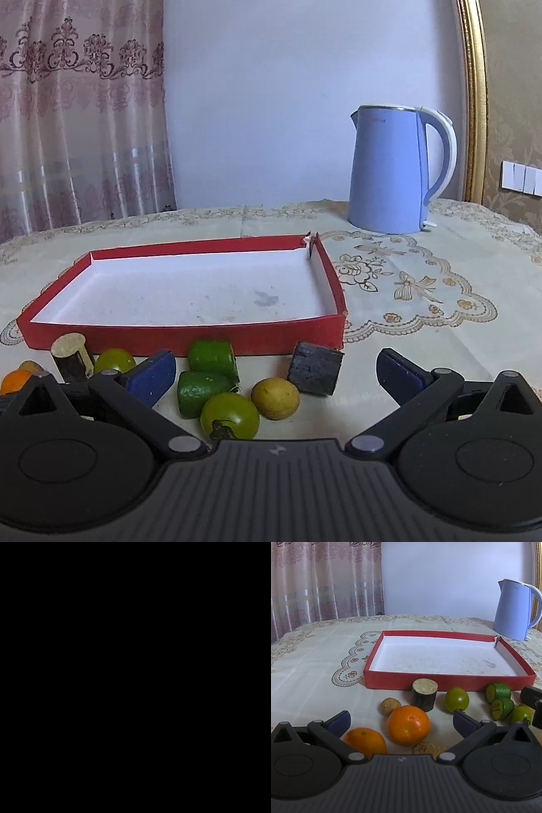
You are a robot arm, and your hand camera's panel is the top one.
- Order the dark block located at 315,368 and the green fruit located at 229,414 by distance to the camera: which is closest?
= green fruit
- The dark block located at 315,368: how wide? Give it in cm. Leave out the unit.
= 3.4
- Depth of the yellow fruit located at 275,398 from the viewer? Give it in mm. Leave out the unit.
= 183
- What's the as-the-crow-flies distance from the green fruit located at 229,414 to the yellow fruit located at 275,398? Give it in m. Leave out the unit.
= 0.034
